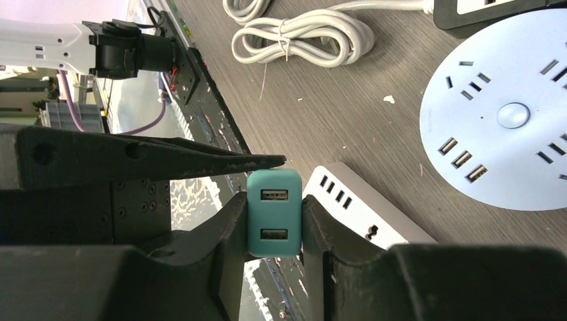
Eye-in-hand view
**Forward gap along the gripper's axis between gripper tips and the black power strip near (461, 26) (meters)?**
around 0.095 meters

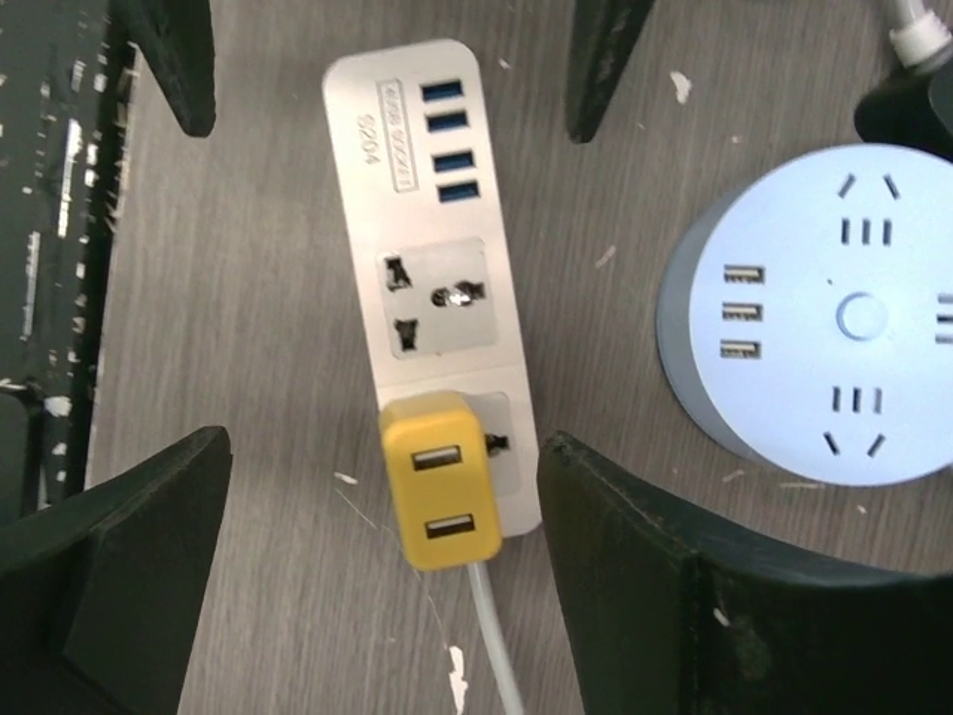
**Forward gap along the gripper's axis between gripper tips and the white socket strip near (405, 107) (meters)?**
around 0.104 meters

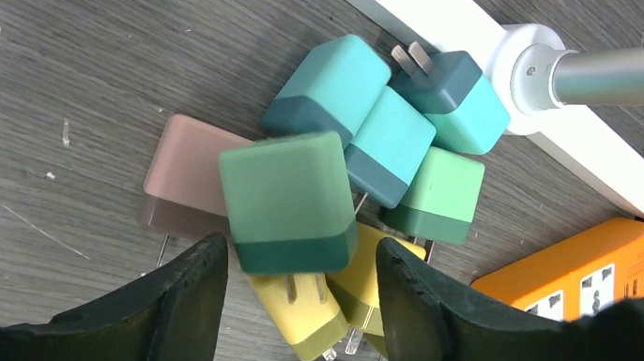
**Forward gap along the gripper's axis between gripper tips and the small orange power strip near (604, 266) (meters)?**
around 0.048 meters

